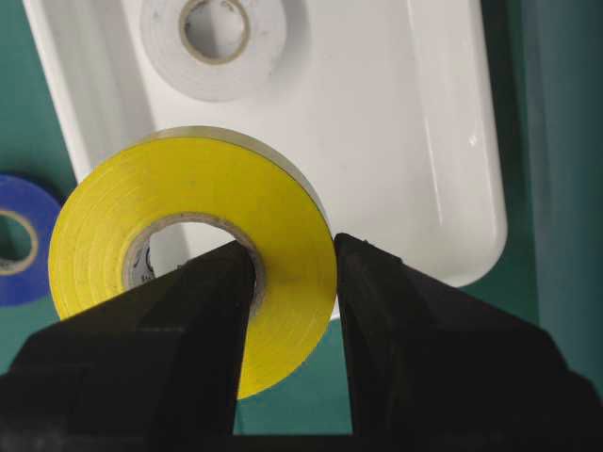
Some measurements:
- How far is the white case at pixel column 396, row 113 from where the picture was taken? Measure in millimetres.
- 360 mm
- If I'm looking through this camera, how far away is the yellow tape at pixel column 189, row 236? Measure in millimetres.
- 360 mm
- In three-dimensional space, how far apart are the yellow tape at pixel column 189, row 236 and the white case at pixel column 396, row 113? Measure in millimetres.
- 141 mm
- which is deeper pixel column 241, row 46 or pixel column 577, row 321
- pixel column 577, row 321
